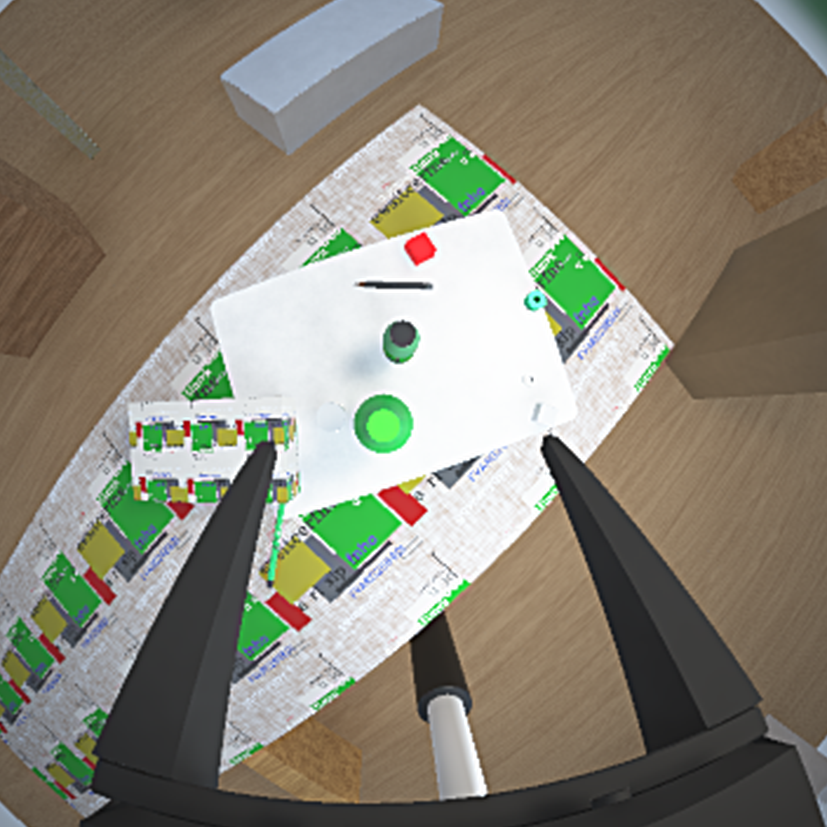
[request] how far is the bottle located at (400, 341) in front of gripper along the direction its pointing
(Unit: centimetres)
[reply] about 35.5 centimetres
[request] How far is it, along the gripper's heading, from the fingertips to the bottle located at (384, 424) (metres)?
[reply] about 0.246 metres
